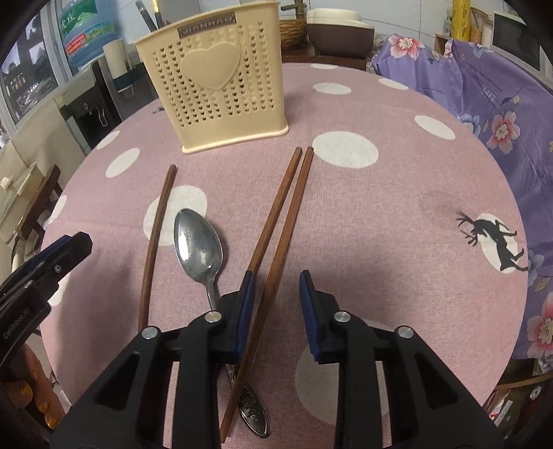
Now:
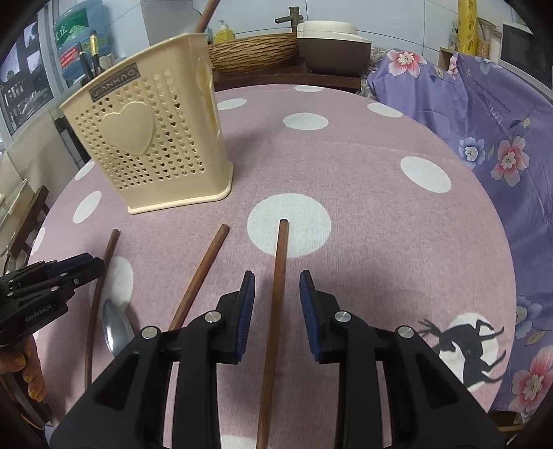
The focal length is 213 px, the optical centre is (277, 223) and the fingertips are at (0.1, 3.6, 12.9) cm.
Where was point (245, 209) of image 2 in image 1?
[307, 140]
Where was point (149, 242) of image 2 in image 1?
[218, 168]
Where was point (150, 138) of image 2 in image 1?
[231, 74]
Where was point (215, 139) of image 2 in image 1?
[281, 86]
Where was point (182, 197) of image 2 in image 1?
[246, 133]
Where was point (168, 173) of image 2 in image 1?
[240, 108]
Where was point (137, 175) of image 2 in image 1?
[205, 111]
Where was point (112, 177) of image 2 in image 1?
[176, 114]
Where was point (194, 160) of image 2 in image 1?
[266, 97]
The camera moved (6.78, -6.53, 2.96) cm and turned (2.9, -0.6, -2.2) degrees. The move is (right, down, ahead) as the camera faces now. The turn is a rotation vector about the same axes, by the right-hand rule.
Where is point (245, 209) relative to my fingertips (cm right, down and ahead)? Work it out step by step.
Match in image 1: (307, 140)
Lens distortion: small
Corrected for the turn = (307, 140) rotated by (-2.9, 0.6, 2.2) degrees = (312, 153)
Disparity in x = 312 − 245 = 67 px
Pixels from centre = 312 − 277 = 35 px
Depth = (focal length × move right − pixels from centre × move ahead) ÷ disparity = (213 × 6.78 − 35 × 2.96) ÷ 67 = (1444.14 − 103.6) ÷ 67 = 1340.54 ÷ 67 = 20.0 cm
Right of the camera = (x − centre x) × depth ÷ focal length = (245 − 277) × 20.0 ÷ 213 = -3.0 cm
Down from the camera = (y − centre y) × depth ÷ focal length = (209 − 223) × 20.0 ÷ 213 = -1.3 cm
Offset = (right, down, depth) − fingertips = (-3.0, -1.3, 20.0) − (0.1, 3.6, 12.9) = (-3.1, -4.9, 7.1) cm
Between the fingers? no
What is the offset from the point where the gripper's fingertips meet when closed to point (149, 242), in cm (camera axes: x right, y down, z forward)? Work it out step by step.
Match in image 1: (218, 168)
Lens distortion: too large to triangulate
Depth ≈ 18.0 cm
Right of the camera ≈ -12.4 cm
Down from the camera ≈ 1.9 cm
Offset = (right, down, depth) − fingertips = (-12.4, 1.9, 18.0) − (0.1, 3.6, 12.9) = (-12.5, -1.7, 5.1) cm
Between the fingers? no
